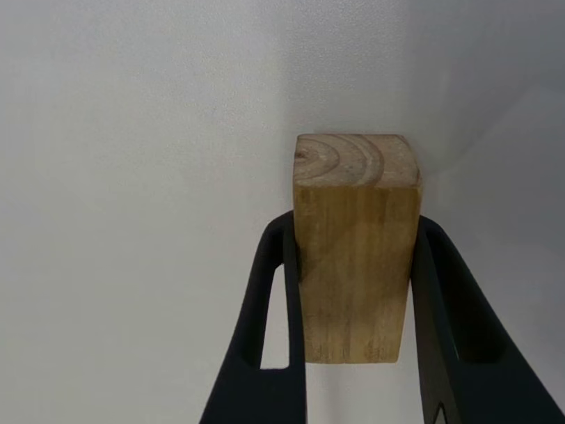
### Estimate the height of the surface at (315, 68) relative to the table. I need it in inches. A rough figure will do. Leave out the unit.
0

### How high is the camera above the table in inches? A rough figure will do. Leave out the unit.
5

